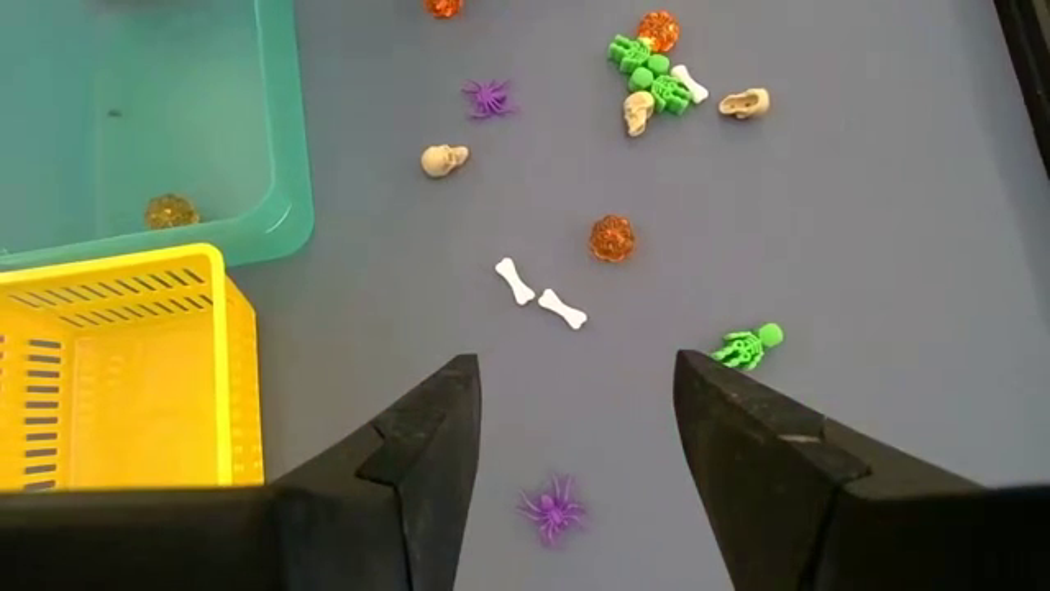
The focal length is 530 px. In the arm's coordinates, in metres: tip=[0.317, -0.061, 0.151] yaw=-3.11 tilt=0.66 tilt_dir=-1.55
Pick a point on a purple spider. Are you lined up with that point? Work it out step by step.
Purple spider: pixel (553, 509)
Going straight down, the gripper lands at: (540, 428)
Error right in the picture ~ 0.006 m
Error up in the picture ~ -0.036 m
Picture right, in the arm's axes = (cos(yaw), sin(yaw)) = (cos(-3.11), sin(-3.11)) = (-1.000, -0.032)
Picture up, in the arm's axes = (-sin(yaw), cos(yaw)) = (0.032, -1.000)
Move = error right * picture right + error up * picture up = 0.006 * (-1.000, -0.032) + (-0.036) * (0.032, -1.000) = (-0.007, 0.036) m
Goal = tip + move = (0.317, -0.061) + (-0.007, 0.036) = (0.310, -0.025) m
Distance to move = sqrt((-0.007)**2 + 0.036**2) = 0.037 m
Lined up (within 0.02 m)? 0.037 >= 0.02, so no
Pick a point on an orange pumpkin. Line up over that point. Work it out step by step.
Orange pumpkin: pixel (169, 210)
Going straight down, the gripper lands at: (540, 428)
Error right in the picture ~ -0.186 m
Error up in the picture ~ 0.103 m
Picture right, in the arm's axes = (cos(yaw), sin(yaw)) = (cos(-3.11), sin(-3.11)) = (-1.000, -0.032)
Picture up, in the arm's axes = (-sin(yaw), cos(yaw)) = (0.032, -1.000)
Move = error right * picture right + error up * picture up = -0.186 * (-1.000, -0.032) + 0.103 * (0.032, -1.000) = (0.189, -0.097) m
Goal = tip + move = (0.317, -0.061) + (0.189, -0.097) = (0.506, -0.158) m
Distance to move = sqrt(0.189**2 + (-0.097)**2) = 0.212 m
Lined up before moving (within 0.02 m)? 0.212 >= 0.02, so no
